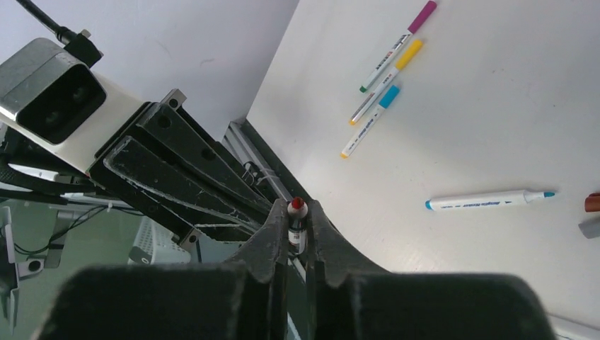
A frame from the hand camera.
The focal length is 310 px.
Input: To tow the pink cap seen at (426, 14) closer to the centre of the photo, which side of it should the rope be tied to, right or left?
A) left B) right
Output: A
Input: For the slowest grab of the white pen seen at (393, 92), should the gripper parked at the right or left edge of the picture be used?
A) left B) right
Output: A
